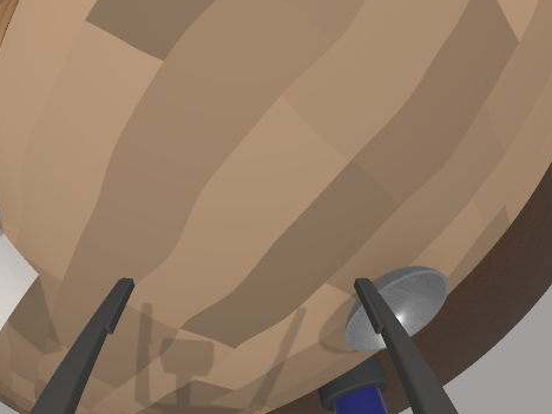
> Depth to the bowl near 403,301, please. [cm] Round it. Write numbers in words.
twenty-one centimetres
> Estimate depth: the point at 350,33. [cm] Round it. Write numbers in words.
eleven centimetres
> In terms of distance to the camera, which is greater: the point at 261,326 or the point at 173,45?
the point at 261,326
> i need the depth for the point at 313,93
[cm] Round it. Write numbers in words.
thirteen centimetres
